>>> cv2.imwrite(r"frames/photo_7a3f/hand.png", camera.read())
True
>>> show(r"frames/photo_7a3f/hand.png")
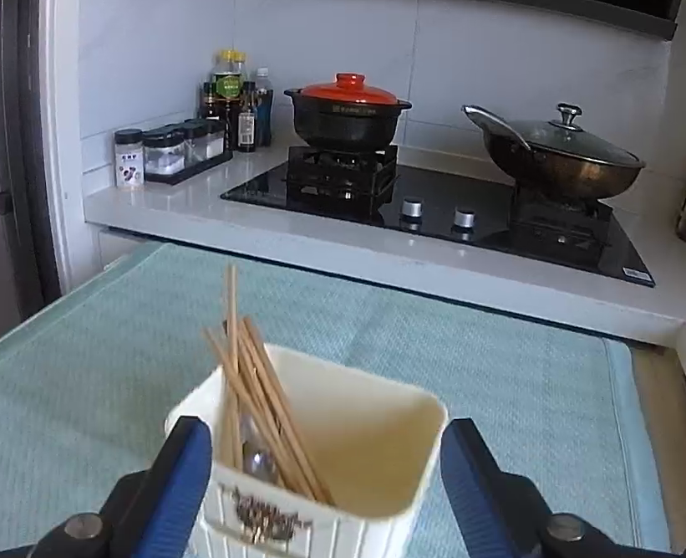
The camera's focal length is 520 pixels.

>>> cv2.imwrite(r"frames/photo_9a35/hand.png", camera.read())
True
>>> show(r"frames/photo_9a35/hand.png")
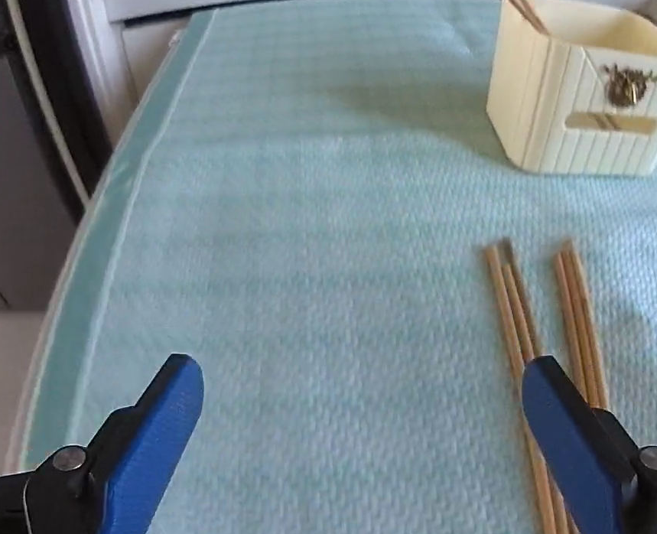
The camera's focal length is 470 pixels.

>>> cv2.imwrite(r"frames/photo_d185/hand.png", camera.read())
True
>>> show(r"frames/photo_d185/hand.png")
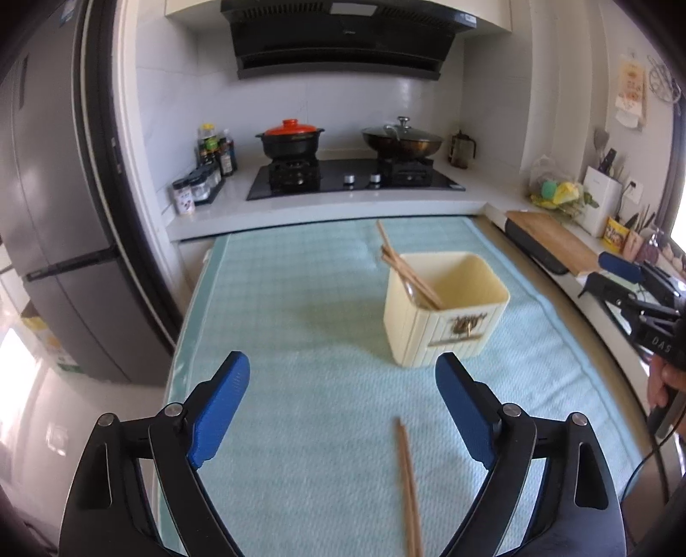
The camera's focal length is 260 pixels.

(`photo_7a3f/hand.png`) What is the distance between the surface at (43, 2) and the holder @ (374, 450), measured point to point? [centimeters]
82.0 centimetres
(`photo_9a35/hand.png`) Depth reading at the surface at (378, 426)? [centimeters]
24.5 centimetres
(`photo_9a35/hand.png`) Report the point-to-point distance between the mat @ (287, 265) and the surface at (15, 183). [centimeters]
85.6 centimetres
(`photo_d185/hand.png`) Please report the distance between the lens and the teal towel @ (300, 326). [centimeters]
44.8 centimetres
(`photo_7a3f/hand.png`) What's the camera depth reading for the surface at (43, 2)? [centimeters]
64.4 centimetres
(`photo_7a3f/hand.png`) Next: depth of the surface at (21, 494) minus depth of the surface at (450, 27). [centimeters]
-72.4 centimetres
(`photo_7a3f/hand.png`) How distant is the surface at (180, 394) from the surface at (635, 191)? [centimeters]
109.4 centimetres
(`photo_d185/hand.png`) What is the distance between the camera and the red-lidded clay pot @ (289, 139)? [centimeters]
77.1 centimetres
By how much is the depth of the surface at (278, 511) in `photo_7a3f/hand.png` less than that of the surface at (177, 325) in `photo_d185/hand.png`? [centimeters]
52.6 centimetres
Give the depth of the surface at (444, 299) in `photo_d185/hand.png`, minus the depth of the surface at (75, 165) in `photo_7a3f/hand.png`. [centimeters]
-37.0 centimetres
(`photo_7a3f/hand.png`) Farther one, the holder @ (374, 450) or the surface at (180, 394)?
The surface at (180, 394)
